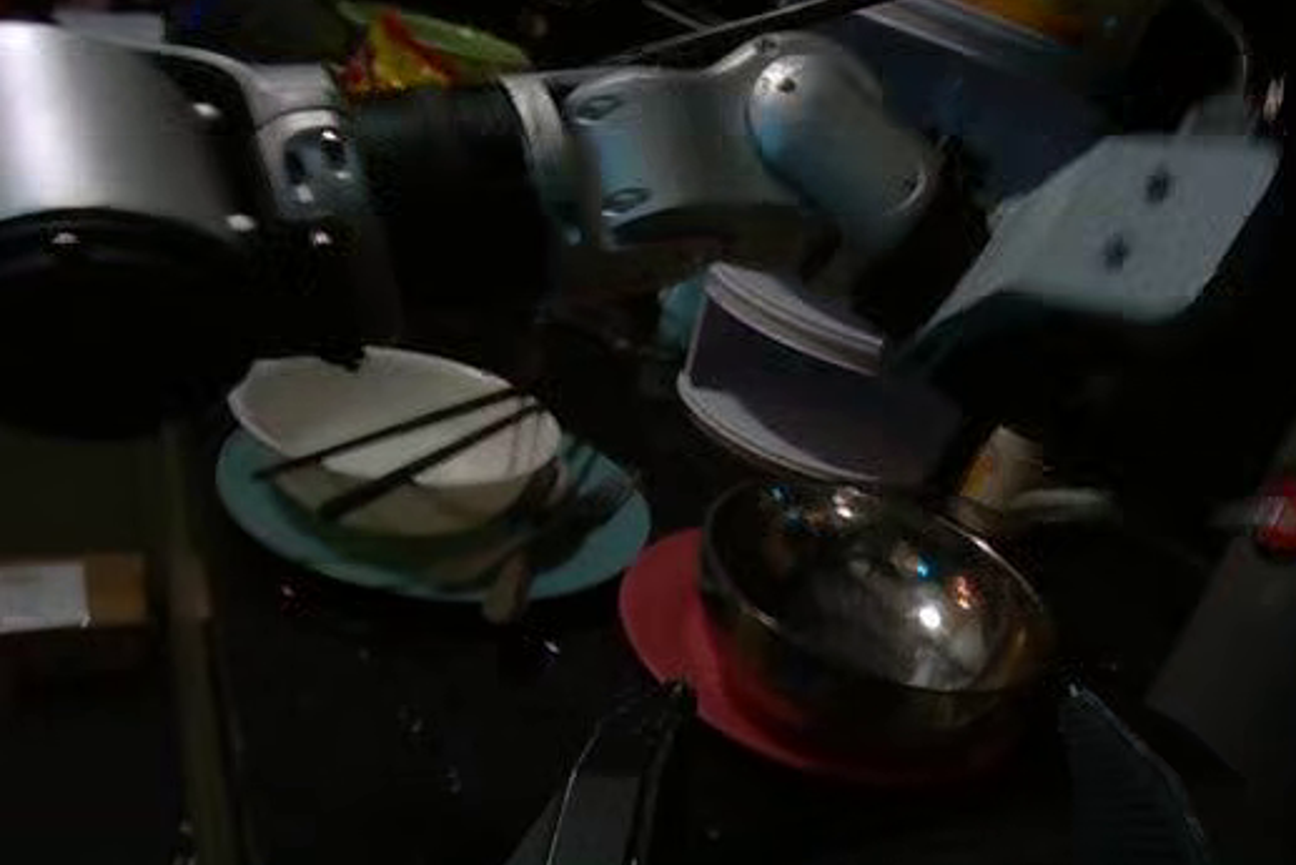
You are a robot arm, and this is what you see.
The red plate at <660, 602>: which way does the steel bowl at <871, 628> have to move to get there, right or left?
Left.

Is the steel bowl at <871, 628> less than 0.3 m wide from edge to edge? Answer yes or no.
Yes.

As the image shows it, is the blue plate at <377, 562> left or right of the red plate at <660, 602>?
Left.

